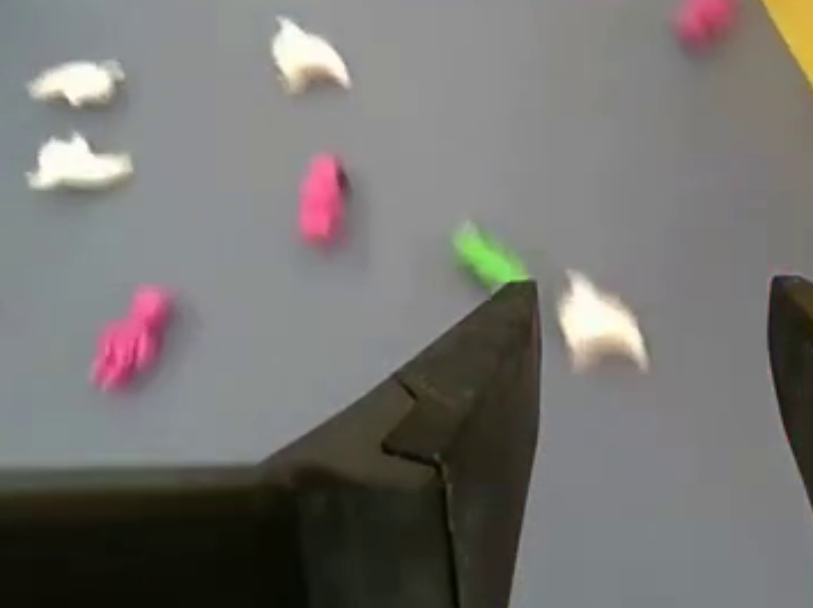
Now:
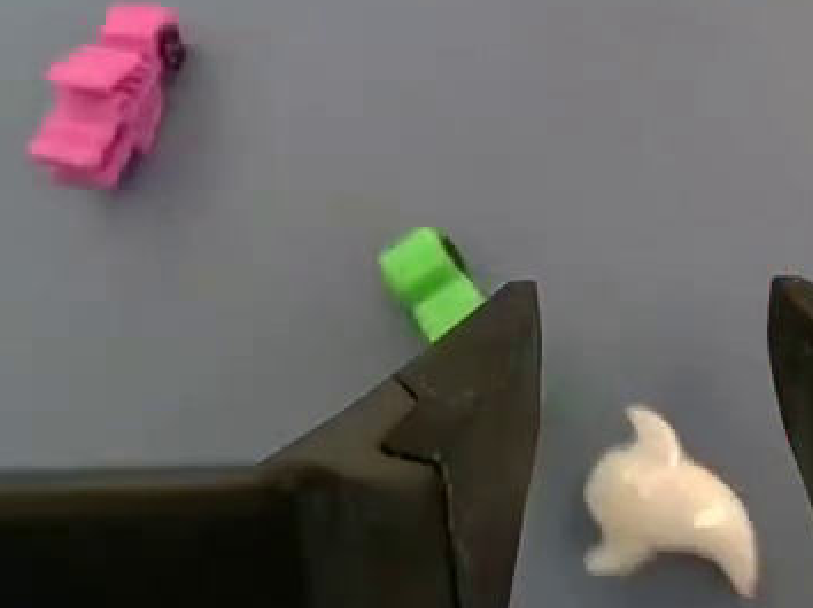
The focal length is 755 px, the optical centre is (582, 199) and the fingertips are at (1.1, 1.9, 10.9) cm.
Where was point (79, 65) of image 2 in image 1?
[310, 189]
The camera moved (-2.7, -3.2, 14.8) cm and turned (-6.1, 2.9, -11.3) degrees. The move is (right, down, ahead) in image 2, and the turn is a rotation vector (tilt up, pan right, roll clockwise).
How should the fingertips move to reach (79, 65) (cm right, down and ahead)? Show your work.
In image 1: (310, 189)
Lens distortion: small
Corrected for the turn = (310, 189) rotated by (6.1, -2.9, 11.3) degrees = (278, 49)
Disparity in x = 278 - 79 = 199 px
Pixels from centre = 278 - 582 = -304 px
Depth = (focal length * move right - pixels from centre * move ahead) / disparity = (755 * (-2.7) - (-304) * 14.8) / 199 = (-2038.5 - (-4499.2)) / 199 = 2460.7 / 199 = 12.4 cm
Right of the camera = (x - centre x) * depth / focal length = (79 - 582) * 12.4 / 755 = -8.3 cm
Down from the camera = (y - centre y) * depth / focal length = (65 - 199) * 12.4 / 755 = -2.2 cm
From the fingertips = (right, down, depth) - fingertips = (-8.3, -2.2, 12.4) - (1.1, 1.9, 10.9) = (-9.4, -4.1, 1.5) cm
Would the fingertips close on that exact spot? no
